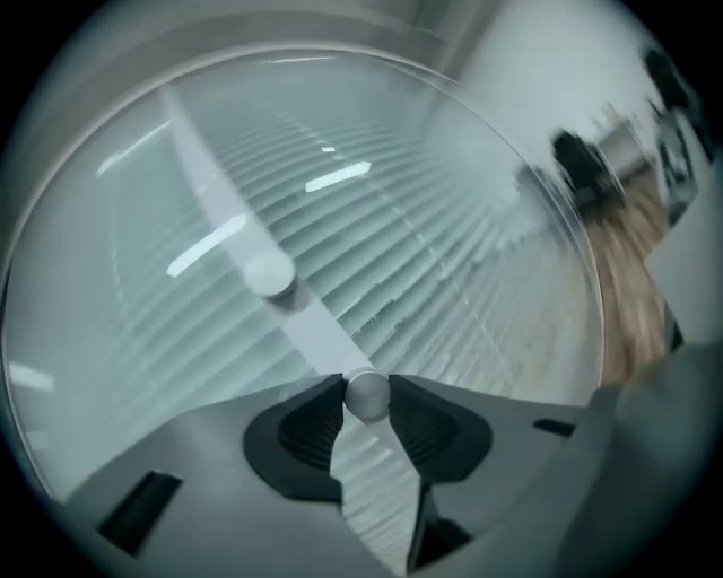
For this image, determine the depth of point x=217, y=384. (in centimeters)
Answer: Maybe 10.8 centimeters.
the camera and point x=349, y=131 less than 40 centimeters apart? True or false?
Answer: True.
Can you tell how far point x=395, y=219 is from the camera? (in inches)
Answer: The depth is 8.3 inches.
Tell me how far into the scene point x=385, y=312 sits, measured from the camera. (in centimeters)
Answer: Close to 17.3 centimeters.
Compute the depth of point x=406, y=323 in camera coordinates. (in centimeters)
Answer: It's roughly 17.7 centimeters from the lens.
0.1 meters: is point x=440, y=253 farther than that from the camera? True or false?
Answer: True.
